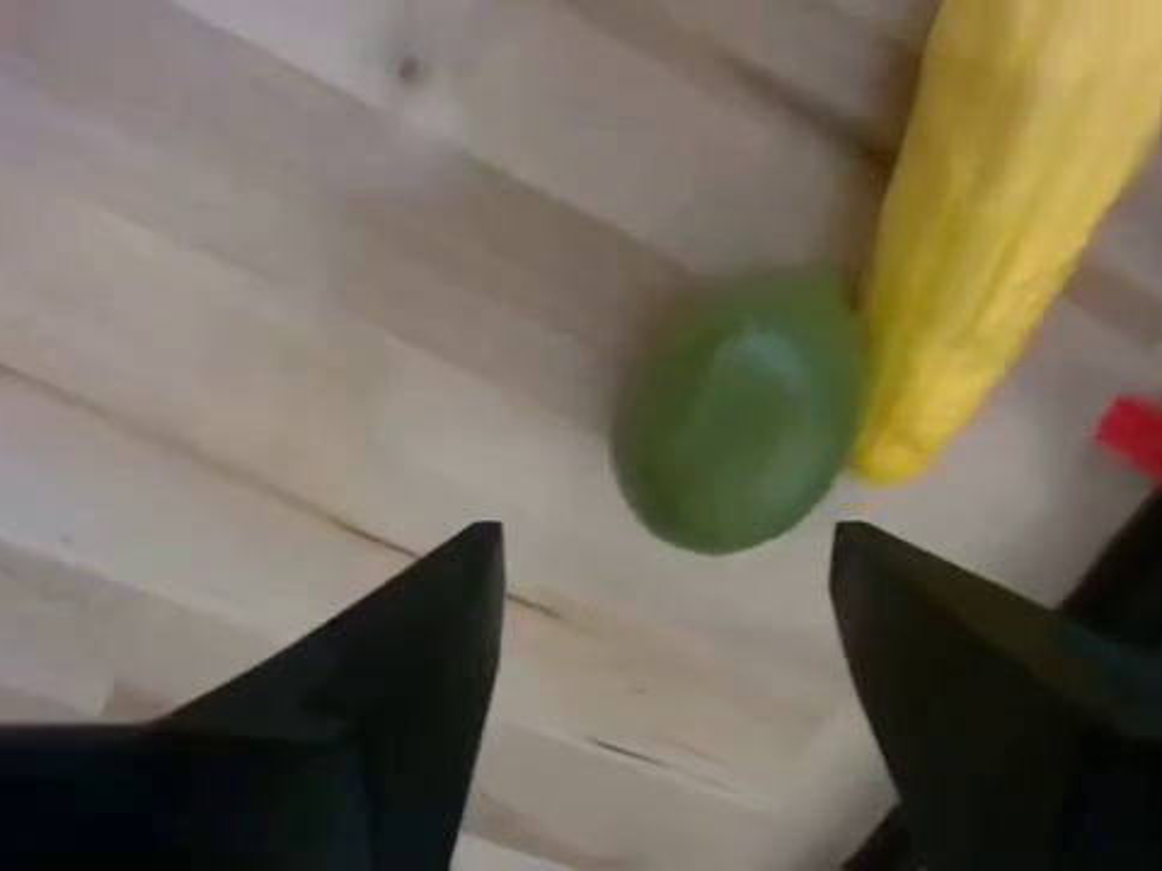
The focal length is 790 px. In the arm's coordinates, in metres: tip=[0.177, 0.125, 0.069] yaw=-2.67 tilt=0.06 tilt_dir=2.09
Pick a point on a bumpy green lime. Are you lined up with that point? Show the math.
Bumpy green lime: at (739, 414)
Spot straight below the gripper: (667, 424)
Gap right in the picture ≈ 0.013 m
Gap up in the picture ≈ 0.004 m
Picture right, in the arm's axes = (cos(yaw), sin(yaw)) = (cos(-2.67), sin(-2.67)) = (-0.891, -0.454)
Picture up, in the arm's axes = (-sin(yaw), cos(yaw)) = (0.454, -0.891)
Move = gap right × picture right + gap up × picture up = 0.013 × (-0.891, -0.454) + 0.004 × (0.454, -0.891) = (-0.010, -0.009) m
Target = tip + move = (0.177, 0.125) + (-0.010, -0.009) = (0.167, 0.116) m
Distance to move = √((-0.010)² + (-0.009)²) = 0.013 m
Lined up (within 0.02 m)? 0.013 < 0.02, so yes
